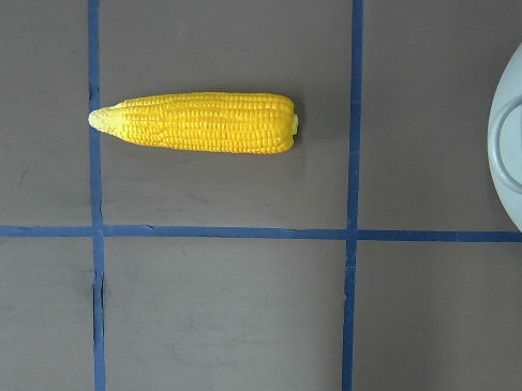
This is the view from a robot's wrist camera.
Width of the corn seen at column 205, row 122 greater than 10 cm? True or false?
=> False
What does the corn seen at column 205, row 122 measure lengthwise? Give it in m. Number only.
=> 0.183
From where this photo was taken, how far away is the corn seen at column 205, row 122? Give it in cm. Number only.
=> 41.5
